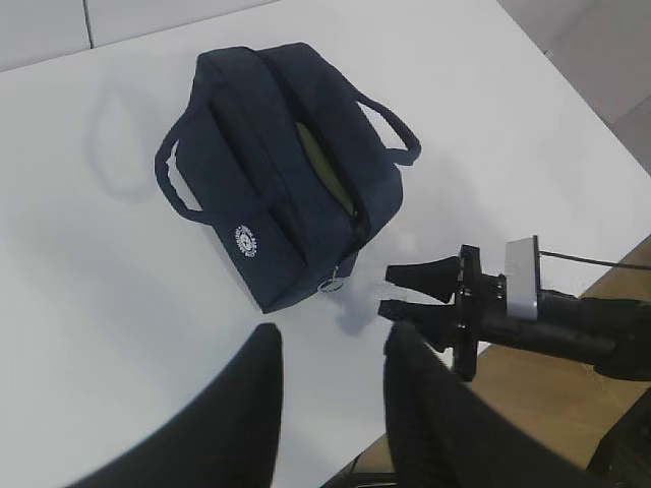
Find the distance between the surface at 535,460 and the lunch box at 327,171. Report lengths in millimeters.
approx. 403 mm
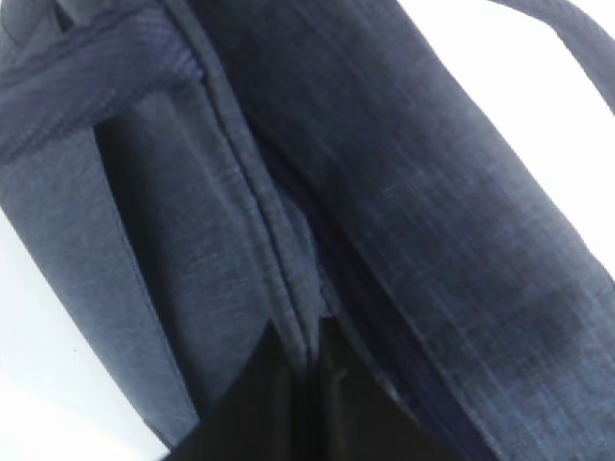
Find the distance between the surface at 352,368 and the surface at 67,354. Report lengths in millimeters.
approx. 205 mm
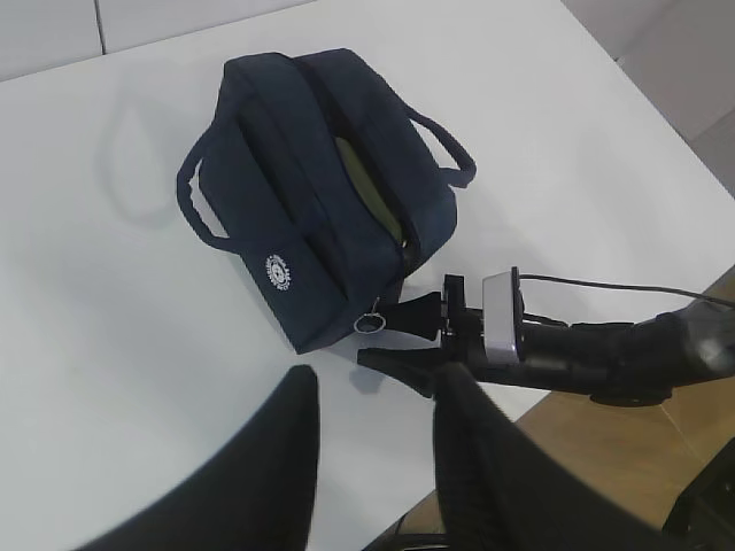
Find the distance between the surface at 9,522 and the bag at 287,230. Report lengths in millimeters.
approx. 309 mm
